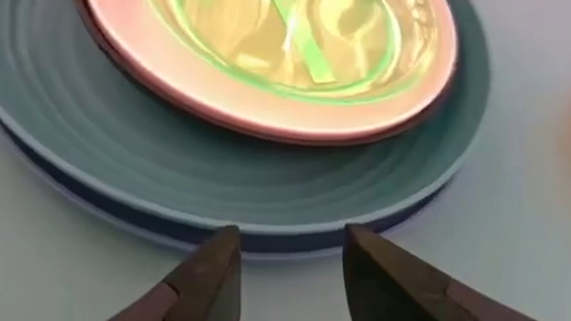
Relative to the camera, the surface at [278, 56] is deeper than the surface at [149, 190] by 2.2 inches.
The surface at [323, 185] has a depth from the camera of 7.2 inches.
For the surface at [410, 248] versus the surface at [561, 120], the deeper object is the surface at [561, 120].
